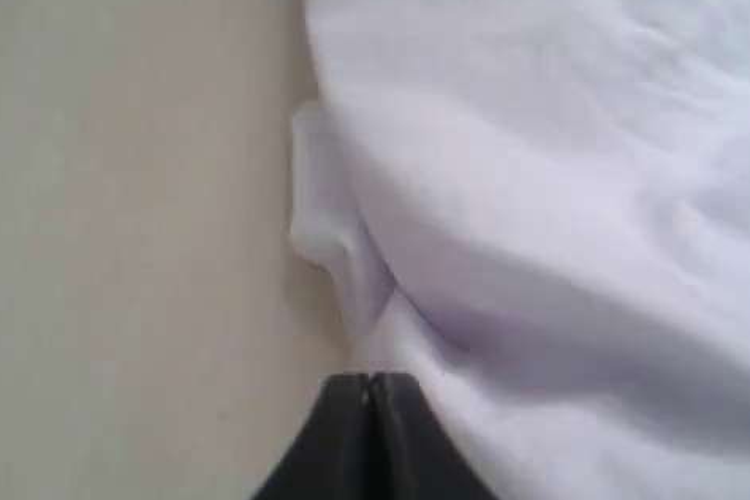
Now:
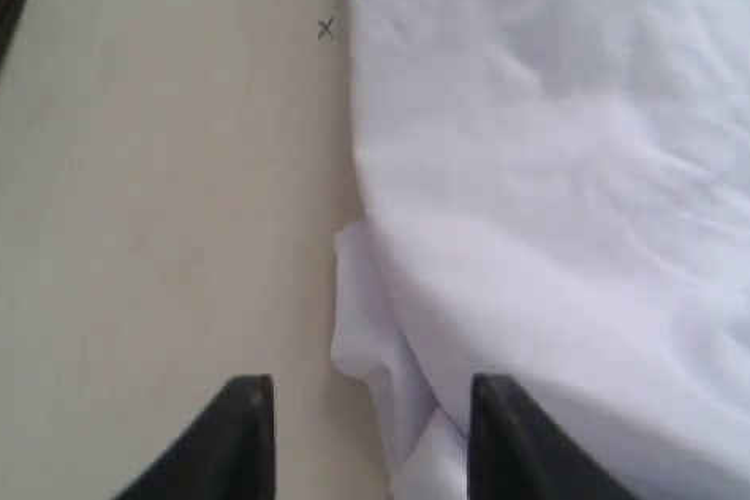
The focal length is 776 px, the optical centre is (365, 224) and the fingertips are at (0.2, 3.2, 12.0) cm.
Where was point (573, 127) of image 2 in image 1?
out of view
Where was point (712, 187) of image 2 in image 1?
[680, 57]
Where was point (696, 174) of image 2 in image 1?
[664, 44]
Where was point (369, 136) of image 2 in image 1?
[323, 7]
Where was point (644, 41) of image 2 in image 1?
out of view
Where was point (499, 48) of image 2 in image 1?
out of view
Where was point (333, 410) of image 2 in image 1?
[293, 288]
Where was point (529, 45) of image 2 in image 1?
out of view
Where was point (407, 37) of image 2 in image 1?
out of view
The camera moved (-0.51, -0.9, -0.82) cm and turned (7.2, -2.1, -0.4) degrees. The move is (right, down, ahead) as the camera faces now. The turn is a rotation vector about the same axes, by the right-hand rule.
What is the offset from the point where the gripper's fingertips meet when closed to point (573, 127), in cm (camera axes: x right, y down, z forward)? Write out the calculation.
Same point in image 1: out of view, so can't triangulate
Depth ≈ 28.0 cm
Right of the camera = (x - centre x) · depth / focal length = (573 - 365) · 28.0 / 776 = 7.5 cm
Down from the camera = (y - centre y) · depth / focal length = (127 - 224) · 28.0 / 776 = -3.5 cm
Offset = (right, down, depth) - fingertips = (7.5, -3.5, 28.0) - (0.2, 3.2, 12.0) = (7.3, -6.7, 16.0) cm
Would the fingertips close on that exact spot? no
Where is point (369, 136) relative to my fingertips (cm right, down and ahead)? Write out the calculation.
Same point in image 1: (323, 7)
Lens distortion: small
Without the rotation = (323, 7) rotated by (-7.2, 2.1, 0.4) degrees = (353, 109)
Shift in y = 109 - 136 = -27 px
Pixels from centre = 109 - 224 = -115 px
Depth = (focal length · move down - pixels from centre · move ahead) / shift = (776 · (-0.9) - (-115) · (-0.82)) / (-27) = (-698.4 - 94.3) / (-27) = -792.7 / (-27) = 29.4 cm
Right of the camera = (x - centre x) · depth / focal length = (369 - 365) · 29.4 / 776 = 0.2 cm
Down from the camera = (y - centre y) · depth / focal length = (136 - 224) · 29.4 / 776 = -3.3 cm
Offset = (right, down, depth) - fingertips = (0.2, -3.3, 29.4) - (0.2, 3.2, 12.0) = (0.0, -6.5, 17.4) cm
Would the fingertips close on that exact spot? no
